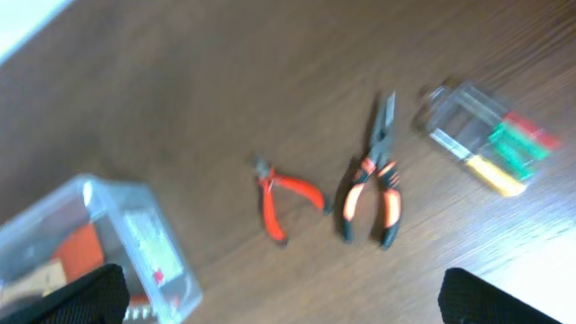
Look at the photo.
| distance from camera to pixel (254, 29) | 401 millimeters |
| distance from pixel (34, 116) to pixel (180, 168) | 236 millimeters |
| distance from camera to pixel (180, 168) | 411 millimeters |
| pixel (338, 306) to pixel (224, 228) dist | 159 millimeters |
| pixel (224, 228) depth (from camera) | 397 millimeters |
